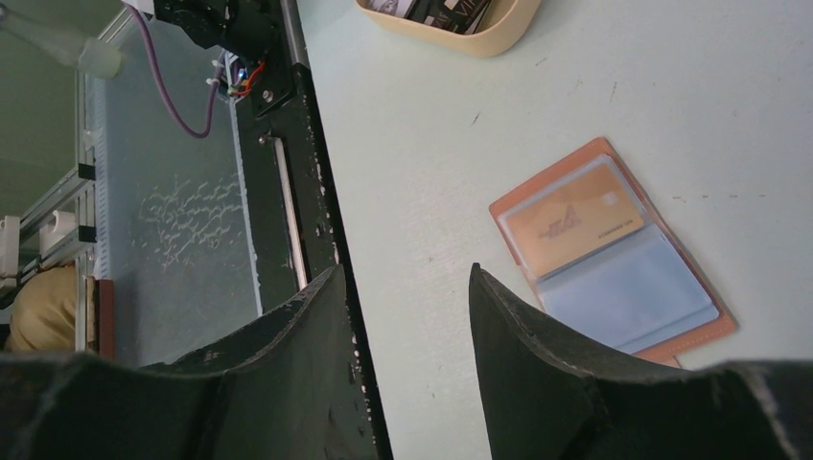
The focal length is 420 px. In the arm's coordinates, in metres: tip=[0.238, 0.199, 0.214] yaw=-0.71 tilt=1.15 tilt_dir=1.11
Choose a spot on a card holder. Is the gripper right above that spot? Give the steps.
Card holder: pixel (616, 280)
Going straight down, the gripper lands at: (537, 295)
Gap right in the picture ~ 0.059 m
Gap up in the picture ~ 0.008 m
Picture right, in the arm's axes = (cos(yaw), sin(yaw)) = (cos(-0.71), sin(-0.71)) = (0.758, -0.652)
Picture up, in the arm's axes = (-sin(yaw), cos(yaw)) = (0.652, 0.758)
Move = gap right * picture right + gap up * picture up = 0.059 * (0.758, -0.652) + 0.008 * (0.652, 0.758) = (0.050, -0.032) m
Goal = tip + move = (0.238, 0.199) + (0.050, -0.032) = (0.288, 0.167) m
Distance to move = sqrt(0.050**2 + (-0.032)**2) = 0.059 m
Lined up (within 0.02 m)? 0.059 >= 0.02, so no
